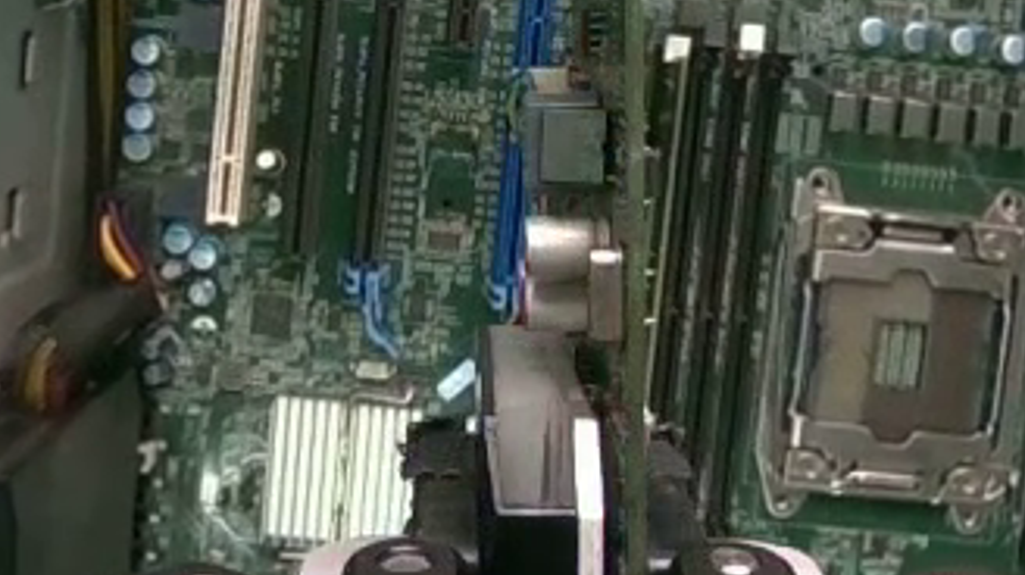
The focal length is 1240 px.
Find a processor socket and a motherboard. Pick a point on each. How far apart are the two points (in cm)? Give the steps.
Processor socket: pixel (901, 314), depth ~ 35.6 cm
Motherboard: pixel (935, 98), depth ~ 35.5 cm
Offset across the image ~ 6.3 cm
Depth offset = 35.6 - 35.5 = 0.1 cm
Distance = sqrt(offset across the image**2 + depth offset**2) = sqrt(6.3**2 + 0.1**2) = 6.3 cm
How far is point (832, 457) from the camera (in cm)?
35.7
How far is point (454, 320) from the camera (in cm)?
35.7
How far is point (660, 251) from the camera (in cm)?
35.4
